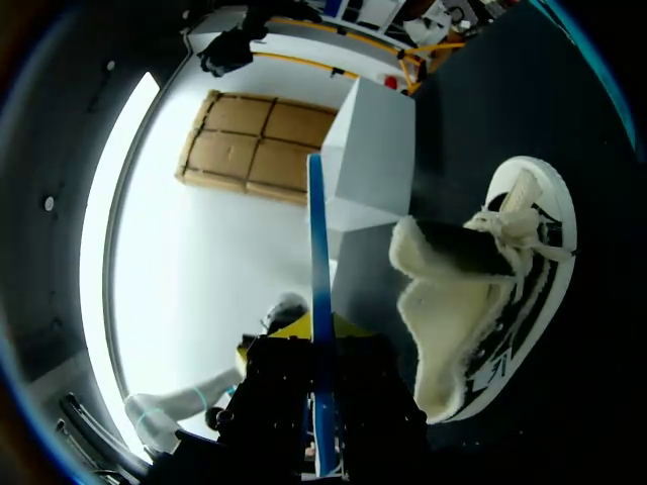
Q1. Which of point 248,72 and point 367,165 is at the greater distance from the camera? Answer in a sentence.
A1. In terms of distance to the camera, between point 248,72 and point 367,165 the larger belongs to point 248,72.

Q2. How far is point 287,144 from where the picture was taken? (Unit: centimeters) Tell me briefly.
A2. Point 287,144 lies at roughly 140 cm from the camera.

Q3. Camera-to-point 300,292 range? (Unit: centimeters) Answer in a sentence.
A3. From where the picture was taken, point 300,292 is about 152 cm away.

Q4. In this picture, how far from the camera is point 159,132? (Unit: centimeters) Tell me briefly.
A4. The depth at point 159,132 is 132 cm.

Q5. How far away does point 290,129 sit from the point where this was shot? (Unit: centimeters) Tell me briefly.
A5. Point 290,129 is at a depth of 141 cm.

